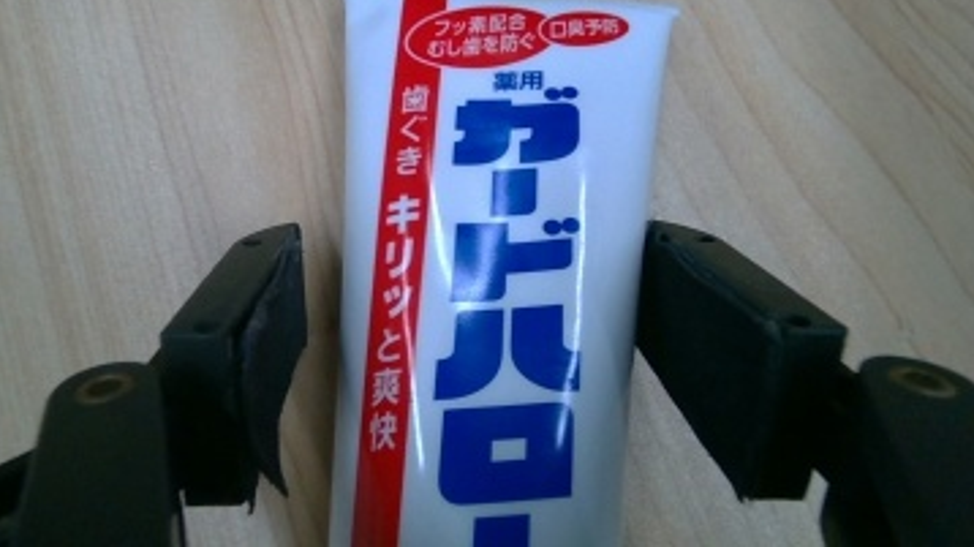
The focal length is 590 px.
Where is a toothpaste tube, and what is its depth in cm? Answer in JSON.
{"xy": [504, 80], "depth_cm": 9.6}
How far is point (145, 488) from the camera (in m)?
0.050
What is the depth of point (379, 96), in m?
0.097
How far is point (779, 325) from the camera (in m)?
0.063
